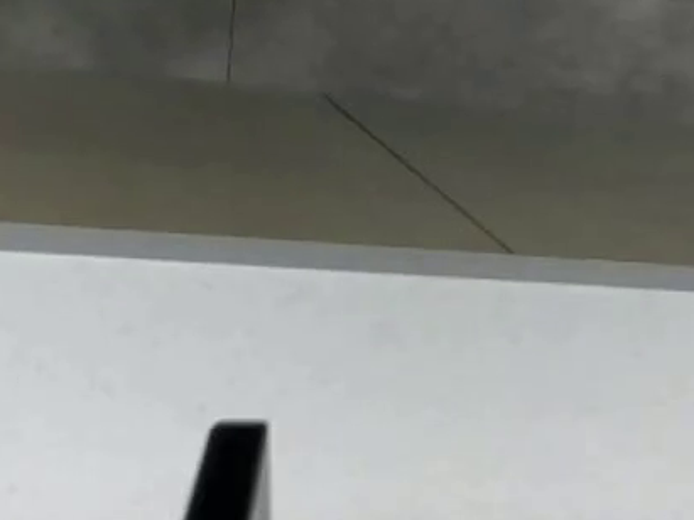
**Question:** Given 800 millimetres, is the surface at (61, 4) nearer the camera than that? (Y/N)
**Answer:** N

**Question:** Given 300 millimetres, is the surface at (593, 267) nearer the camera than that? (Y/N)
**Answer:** N

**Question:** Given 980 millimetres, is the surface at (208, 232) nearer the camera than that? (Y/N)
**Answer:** Y

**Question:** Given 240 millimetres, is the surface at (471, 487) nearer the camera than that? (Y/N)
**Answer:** N

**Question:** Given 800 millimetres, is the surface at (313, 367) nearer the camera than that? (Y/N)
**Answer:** Y

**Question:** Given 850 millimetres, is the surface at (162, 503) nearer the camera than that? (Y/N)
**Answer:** Y

